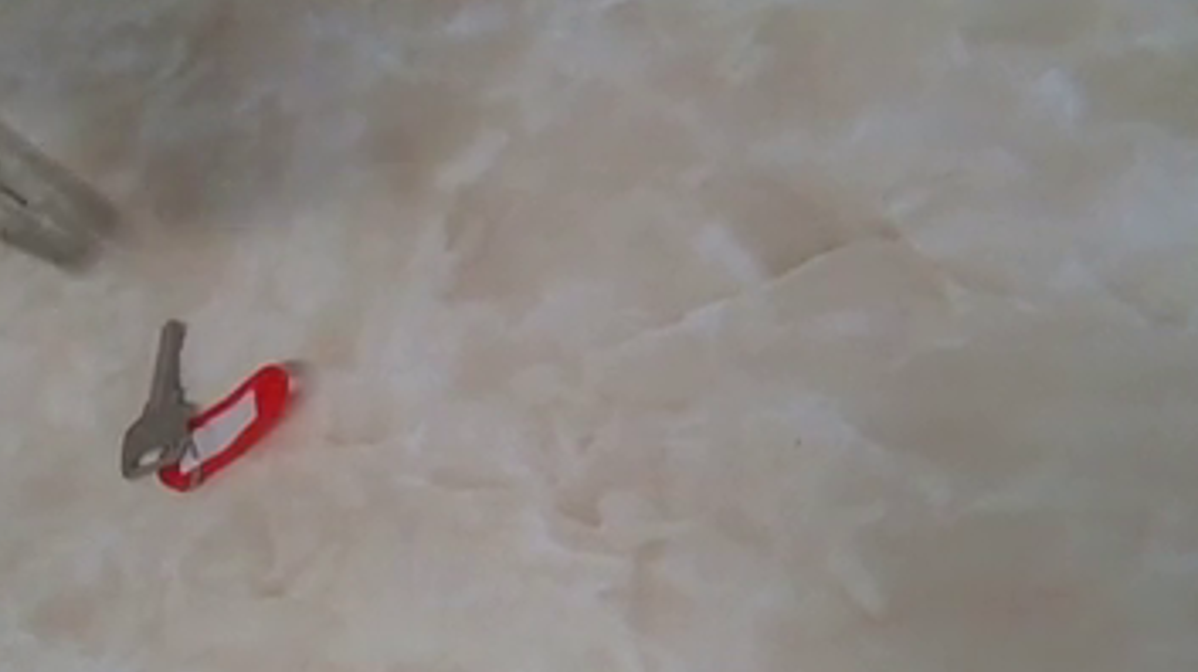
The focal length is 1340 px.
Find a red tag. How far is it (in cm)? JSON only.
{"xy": [232, 429], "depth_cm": 37.5}
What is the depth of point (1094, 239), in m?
0.30
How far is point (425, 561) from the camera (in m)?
0.33
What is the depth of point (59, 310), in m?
0.43
